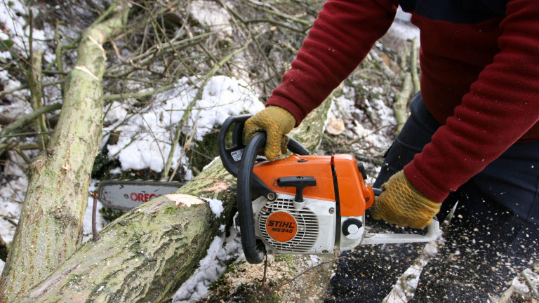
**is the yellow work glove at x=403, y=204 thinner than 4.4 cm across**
no

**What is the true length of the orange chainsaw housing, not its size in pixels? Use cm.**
about 22.1 cm

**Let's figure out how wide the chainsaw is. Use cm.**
about 22.3 cm

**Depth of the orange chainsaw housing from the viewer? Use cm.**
about 83.3 cm

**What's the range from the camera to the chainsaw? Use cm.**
about 82.1 cm

